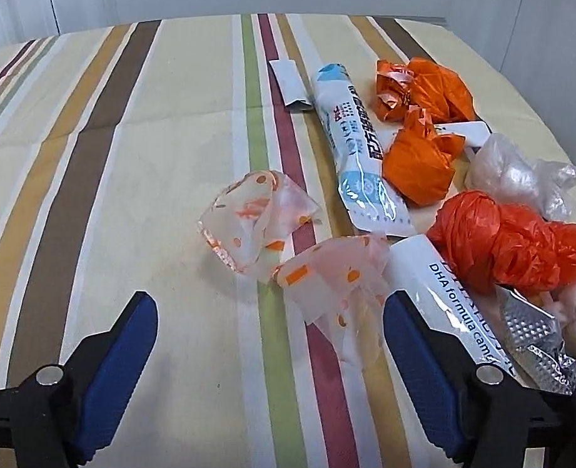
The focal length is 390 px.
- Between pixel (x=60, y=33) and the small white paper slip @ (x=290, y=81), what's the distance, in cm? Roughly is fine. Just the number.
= 41
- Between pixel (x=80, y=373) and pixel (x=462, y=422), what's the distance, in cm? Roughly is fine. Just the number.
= 8
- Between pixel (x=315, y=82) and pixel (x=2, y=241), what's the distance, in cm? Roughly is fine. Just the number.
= 23
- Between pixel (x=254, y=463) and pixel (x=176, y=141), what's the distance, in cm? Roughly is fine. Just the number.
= 20
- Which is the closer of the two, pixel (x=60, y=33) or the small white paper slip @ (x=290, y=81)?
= small white paper slip @ (x=290, y=81)
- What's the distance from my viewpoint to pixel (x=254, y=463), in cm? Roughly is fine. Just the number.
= 13
